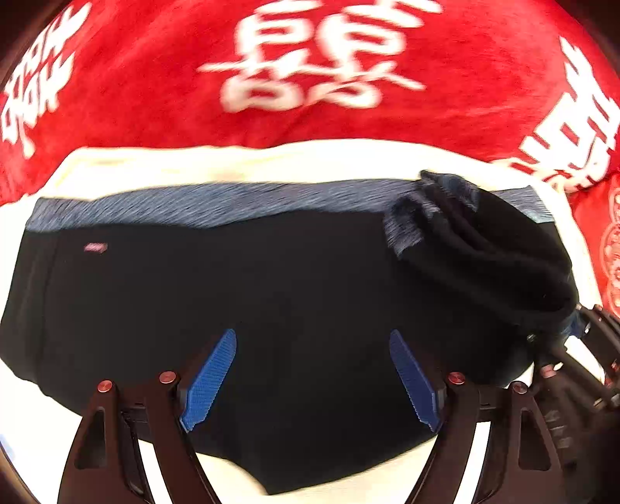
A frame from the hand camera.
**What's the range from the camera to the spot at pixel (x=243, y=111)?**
About 0.175 meters.

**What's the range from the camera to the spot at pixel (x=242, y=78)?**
About 0.146 meters.

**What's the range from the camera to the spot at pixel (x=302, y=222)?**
About 0.179 meters.

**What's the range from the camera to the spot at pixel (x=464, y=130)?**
About 0.186 meters.

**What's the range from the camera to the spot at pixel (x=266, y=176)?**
About 0.205 meters.

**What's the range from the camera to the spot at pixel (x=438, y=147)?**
About 0.215 meters.

